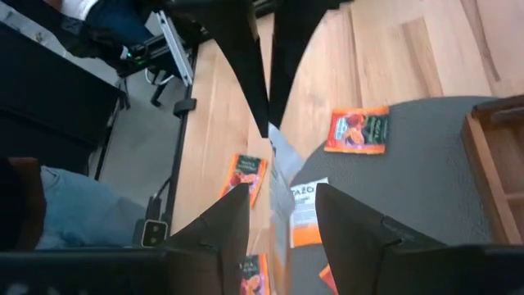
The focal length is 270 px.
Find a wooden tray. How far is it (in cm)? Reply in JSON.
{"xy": [494, 123], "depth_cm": 25.8}
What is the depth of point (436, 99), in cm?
31.7
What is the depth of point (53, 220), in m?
0.707
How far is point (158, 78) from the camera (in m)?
2.069
